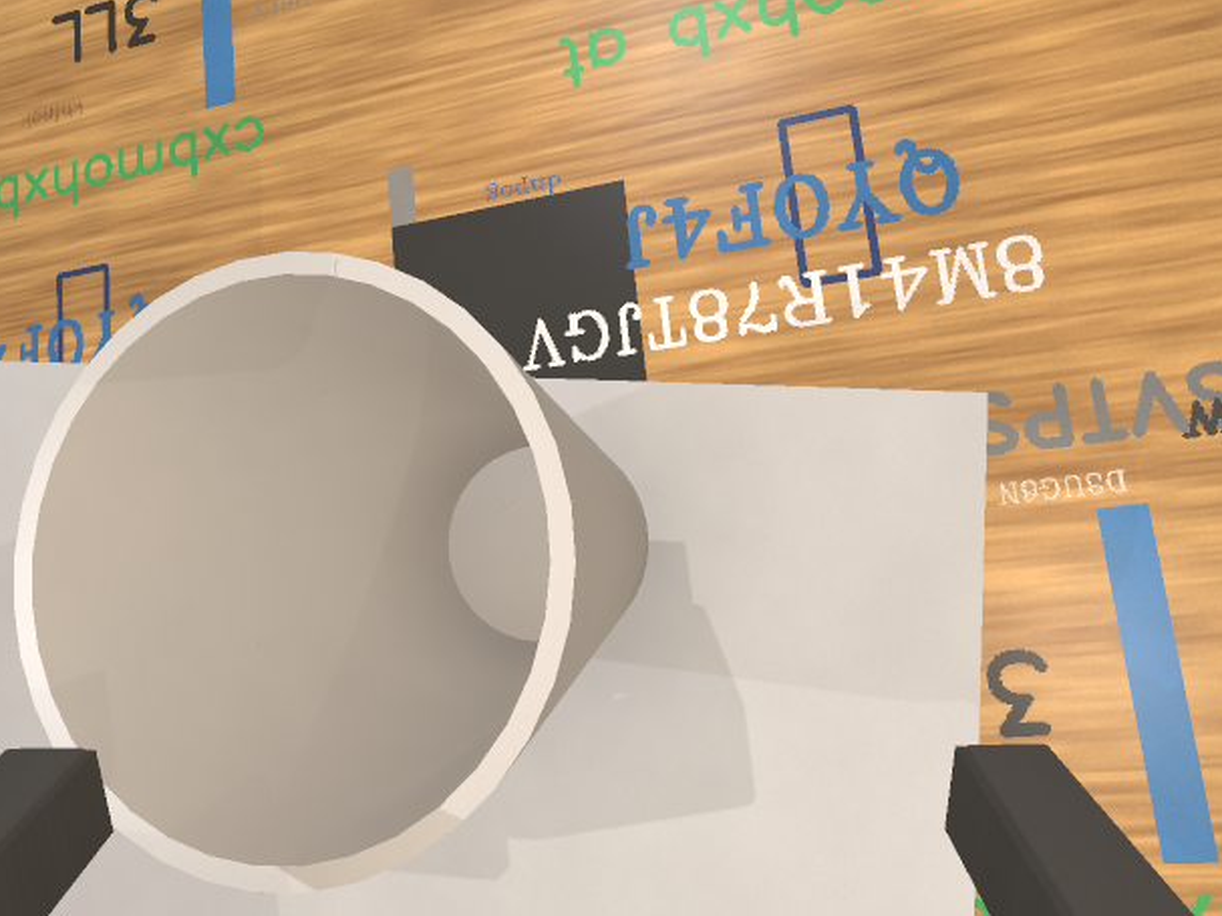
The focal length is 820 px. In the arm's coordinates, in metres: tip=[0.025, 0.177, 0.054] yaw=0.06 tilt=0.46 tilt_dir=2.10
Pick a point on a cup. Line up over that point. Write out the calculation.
Cup: at (311, 568)
Going straight down, the gripper lands at: (674, 645)
Offset right in the picture ≈ -0.064 m
Offset up in the picture ≈ 0.021 m
Picture right, in the arm's axes = (cos(yaw), sin(yaw)) = (cos(0.06), sin(0.06)) = (0.998, 0.060)
Picture up, in the arm's axes = (-sin(yaw), cos(yaw)) = (-0.060, 0.998)
Move = offset right × picture right + offset up × picture up = -0.064 × (0.998, 0.060) + 0.021 × (-0.060, 0.998) = (-0.065, 0.017) m
Target = tip + move = (0.025, 0.177) + (-0.065, 0.017) = (-0.040, 0.194) m
Length of the move = √((-0.065)² + 0.017²) = 0.067 m
Lined up already (within 0.02 m)? 0.067 ≥ 0.02, so no
